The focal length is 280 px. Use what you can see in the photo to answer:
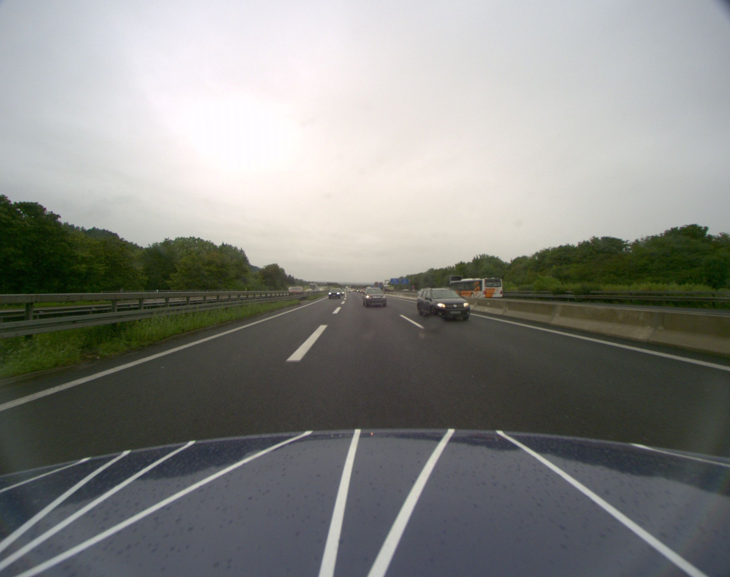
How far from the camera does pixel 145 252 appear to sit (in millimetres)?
77655

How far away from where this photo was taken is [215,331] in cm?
1196

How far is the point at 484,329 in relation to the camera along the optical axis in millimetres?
10645

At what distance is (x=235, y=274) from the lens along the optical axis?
197 feet

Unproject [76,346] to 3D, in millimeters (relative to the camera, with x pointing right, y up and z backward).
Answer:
(-7588, -1515, -7015)

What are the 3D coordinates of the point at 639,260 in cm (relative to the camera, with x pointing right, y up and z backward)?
(4660, 476, -4851)

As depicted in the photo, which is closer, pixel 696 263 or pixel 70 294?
pixel 70 294

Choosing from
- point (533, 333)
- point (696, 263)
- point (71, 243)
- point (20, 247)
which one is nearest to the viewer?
point (533, 333)

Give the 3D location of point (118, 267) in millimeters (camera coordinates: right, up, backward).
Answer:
(-28923, 2437, -31564)

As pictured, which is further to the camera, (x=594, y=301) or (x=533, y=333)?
(x=594, y=301)

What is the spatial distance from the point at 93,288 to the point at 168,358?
104 ft

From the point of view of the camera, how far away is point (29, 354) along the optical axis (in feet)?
19.6

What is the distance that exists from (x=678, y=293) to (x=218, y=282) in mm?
62769

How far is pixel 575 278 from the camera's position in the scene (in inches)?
2231

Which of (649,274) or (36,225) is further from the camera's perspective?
(649,274)

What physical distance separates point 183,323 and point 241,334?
2.19m

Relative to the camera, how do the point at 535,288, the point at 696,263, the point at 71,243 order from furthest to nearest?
the point at 696,263
the point at 535,288
the point at 71,243

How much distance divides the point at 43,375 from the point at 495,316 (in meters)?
16.3

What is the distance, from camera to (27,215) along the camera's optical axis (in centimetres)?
2337

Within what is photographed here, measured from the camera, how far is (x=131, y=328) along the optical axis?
8.88 m

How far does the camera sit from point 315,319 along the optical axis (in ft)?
49.2

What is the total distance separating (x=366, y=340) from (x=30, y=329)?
7903mm

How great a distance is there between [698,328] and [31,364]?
1449 cm
